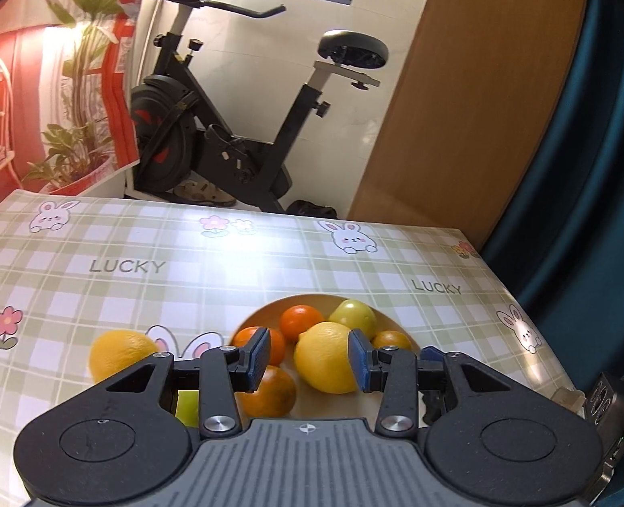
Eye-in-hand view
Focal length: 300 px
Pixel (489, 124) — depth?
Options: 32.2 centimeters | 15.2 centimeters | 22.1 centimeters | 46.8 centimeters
46.8 centimeters
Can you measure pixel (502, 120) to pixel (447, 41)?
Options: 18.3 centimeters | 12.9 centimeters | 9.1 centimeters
18.3 centimeters
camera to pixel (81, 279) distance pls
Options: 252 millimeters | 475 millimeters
252 millimeters
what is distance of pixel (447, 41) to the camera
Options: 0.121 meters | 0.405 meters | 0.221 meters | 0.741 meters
0.405 meters
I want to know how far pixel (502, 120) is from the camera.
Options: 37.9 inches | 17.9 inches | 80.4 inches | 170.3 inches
17.9 inches
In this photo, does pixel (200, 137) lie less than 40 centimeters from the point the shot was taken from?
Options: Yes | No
No
